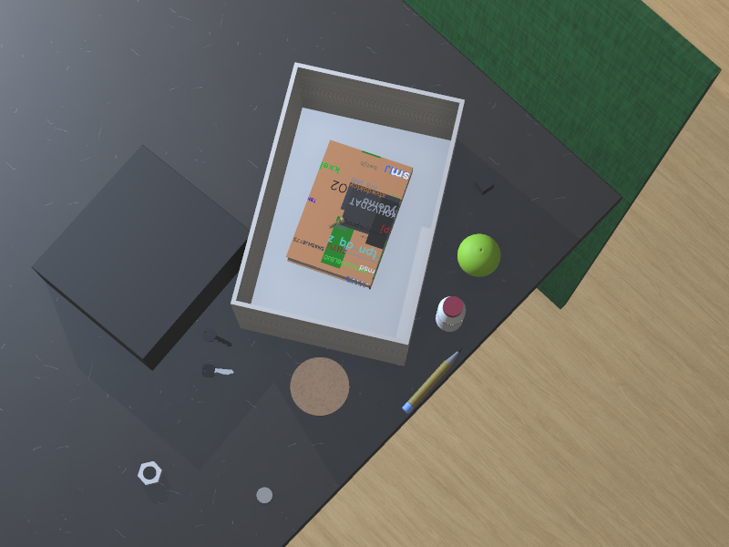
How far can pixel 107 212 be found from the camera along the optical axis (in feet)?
6.709

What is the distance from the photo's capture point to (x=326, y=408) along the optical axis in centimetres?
206.7

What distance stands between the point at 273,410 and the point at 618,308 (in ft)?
3.890

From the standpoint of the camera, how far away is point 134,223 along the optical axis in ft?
6.696

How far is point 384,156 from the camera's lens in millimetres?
2167

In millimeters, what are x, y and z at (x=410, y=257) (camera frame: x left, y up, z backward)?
(-72, 25, -2127)

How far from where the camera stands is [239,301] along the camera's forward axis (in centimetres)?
197.2

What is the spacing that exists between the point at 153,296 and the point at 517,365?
3.870ft

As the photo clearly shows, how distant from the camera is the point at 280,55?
221.2 centimetres

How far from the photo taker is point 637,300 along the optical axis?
9.911 feet

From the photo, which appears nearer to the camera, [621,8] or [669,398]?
[621,8]

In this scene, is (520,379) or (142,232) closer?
(142,232)

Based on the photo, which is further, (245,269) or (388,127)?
(388,127)

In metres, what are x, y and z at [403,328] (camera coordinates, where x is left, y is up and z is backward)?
(-0.060, -0.085, -2.099)

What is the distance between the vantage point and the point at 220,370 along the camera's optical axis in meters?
2.082

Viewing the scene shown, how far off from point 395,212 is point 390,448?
949mm

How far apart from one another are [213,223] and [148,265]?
0.381 feet
